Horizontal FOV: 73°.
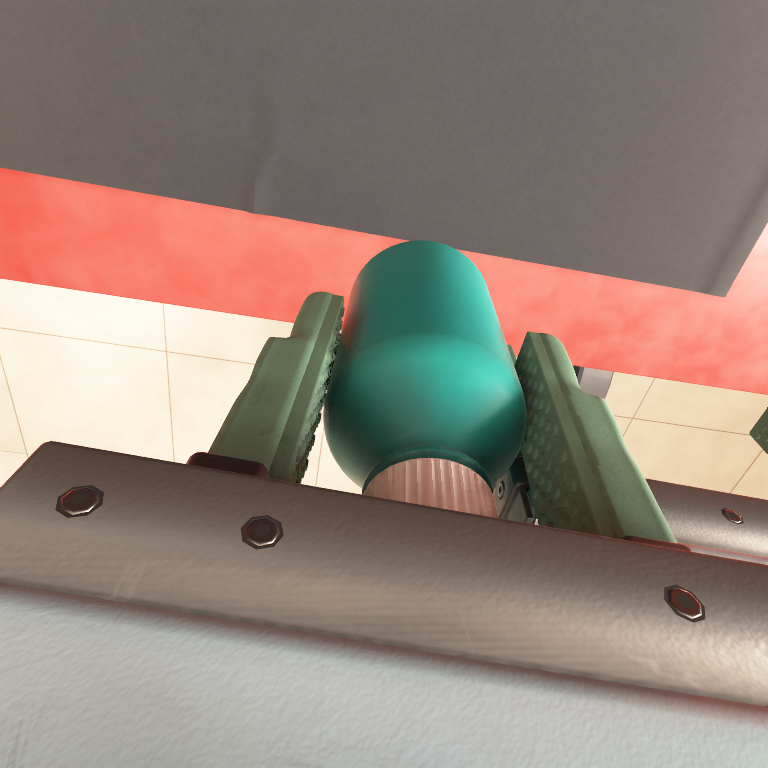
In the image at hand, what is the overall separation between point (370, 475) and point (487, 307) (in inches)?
2.68

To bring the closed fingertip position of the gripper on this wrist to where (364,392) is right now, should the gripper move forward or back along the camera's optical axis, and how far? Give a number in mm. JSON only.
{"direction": "back", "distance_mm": 34}

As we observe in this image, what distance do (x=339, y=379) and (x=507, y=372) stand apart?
4.0 centimetres

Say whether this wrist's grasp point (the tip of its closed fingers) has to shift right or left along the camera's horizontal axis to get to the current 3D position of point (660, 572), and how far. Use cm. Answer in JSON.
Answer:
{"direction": "right", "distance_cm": 2.1}

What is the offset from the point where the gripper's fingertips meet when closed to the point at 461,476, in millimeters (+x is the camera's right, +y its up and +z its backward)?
(1, -30, 54)

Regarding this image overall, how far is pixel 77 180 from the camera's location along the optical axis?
43.7cm

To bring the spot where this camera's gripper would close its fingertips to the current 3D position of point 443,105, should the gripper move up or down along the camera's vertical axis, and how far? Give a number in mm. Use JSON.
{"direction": "up", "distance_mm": 207}

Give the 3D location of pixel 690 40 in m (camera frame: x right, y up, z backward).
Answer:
(0.227, 0.255, -0.384)

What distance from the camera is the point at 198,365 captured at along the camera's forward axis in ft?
4.70

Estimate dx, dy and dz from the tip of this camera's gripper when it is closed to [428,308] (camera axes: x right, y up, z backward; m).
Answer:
(-0.002, 0.007, 0.021)

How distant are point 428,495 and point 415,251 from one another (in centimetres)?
10.0

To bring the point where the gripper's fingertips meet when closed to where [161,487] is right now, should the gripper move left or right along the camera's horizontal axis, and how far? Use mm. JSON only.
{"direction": "left", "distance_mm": 40}

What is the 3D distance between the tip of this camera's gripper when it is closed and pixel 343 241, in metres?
0.34

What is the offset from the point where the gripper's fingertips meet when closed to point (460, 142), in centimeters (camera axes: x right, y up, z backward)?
(4.9, 18.5, -27.1)

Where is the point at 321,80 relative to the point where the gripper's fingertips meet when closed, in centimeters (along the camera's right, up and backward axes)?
(-6.1, 22.1, -24.6)

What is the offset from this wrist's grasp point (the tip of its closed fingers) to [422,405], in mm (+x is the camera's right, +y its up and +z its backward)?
(-5, -17, 40)

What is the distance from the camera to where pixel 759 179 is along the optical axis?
438 mm

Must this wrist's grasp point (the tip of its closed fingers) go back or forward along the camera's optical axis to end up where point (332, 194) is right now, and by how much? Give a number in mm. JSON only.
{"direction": "forward", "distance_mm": 293}

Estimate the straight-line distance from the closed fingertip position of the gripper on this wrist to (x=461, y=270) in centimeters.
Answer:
2.8

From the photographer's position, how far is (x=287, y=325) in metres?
1.36
